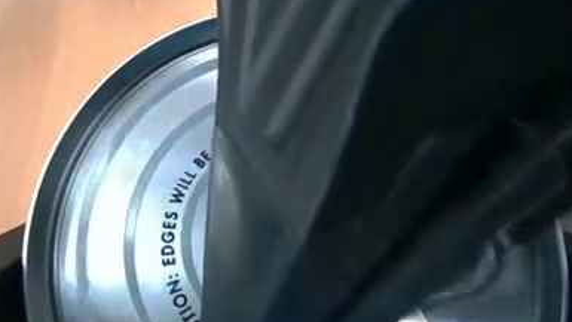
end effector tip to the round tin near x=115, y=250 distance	4.3 cm.
